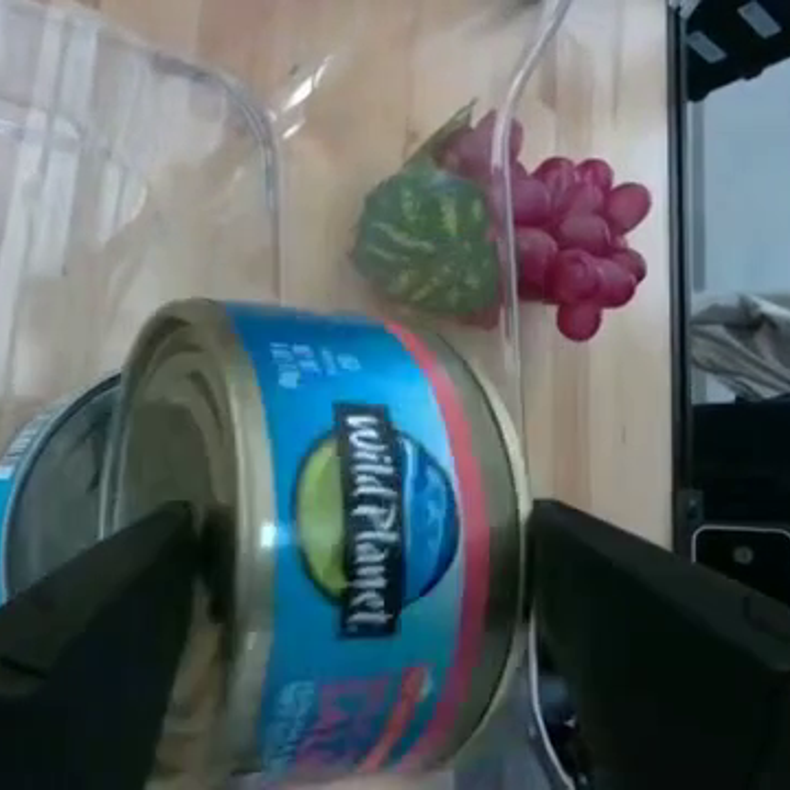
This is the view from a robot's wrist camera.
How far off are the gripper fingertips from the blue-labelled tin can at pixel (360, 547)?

Around 1.9 cm to the blue-labelled tin can at pixel (360, 547).

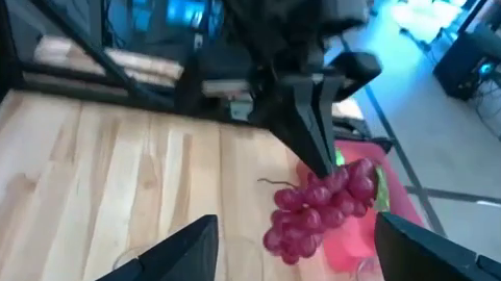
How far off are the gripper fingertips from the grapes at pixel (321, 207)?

Around 15.5 cm to the grapes at pixel (321, 207).

